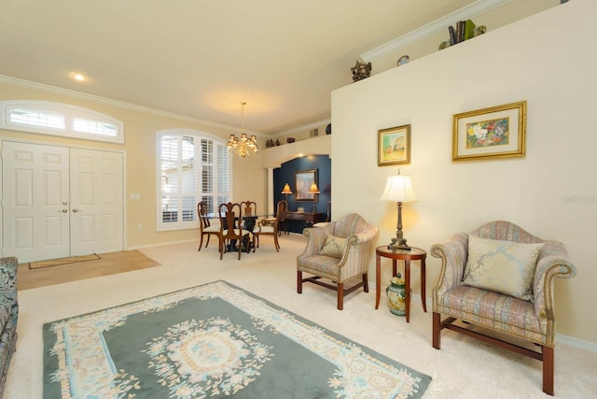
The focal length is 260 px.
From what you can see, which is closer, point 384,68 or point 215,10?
point 215,10

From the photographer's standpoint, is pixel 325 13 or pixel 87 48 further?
pixel 87 48

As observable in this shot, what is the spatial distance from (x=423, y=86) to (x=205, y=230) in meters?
4.40

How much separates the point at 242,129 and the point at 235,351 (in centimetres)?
645

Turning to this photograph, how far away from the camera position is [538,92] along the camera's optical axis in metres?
2.17

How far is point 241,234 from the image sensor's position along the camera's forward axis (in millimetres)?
4805

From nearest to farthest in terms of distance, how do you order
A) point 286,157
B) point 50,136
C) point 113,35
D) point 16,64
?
point 113,35, point 16,64, point 50,136, point 286,157

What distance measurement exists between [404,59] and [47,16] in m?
4.06

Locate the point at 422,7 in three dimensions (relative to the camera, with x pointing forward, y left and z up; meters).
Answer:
(2.69, -1.28, 2.00)

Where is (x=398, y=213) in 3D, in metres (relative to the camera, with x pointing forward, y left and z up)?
(2.74, -1.06, -0.15)

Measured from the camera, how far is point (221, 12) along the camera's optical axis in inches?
109

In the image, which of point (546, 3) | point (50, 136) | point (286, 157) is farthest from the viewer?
point (286, 157)

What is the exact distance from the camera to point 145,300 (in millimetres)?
2850

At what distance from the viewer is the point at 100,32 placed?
3078 millimetres

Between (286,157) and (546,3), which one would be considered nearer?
(546,3)

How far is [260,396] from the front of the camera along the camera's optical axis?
148cm

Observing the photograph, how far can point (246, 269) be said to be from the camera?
409 cm

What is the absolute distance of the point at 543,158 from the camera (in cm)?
216

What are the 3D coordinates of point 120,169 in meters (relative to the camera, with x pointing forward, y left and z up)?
(5.46, 3.74, 0.63)

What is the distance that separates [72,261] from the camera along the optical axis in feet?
15.0

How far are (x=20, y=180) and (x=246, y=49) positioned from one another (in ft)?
14.8

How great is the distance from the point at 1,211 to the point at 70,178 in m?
1.05

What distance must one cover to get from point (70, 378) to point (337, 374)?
5.54 feet
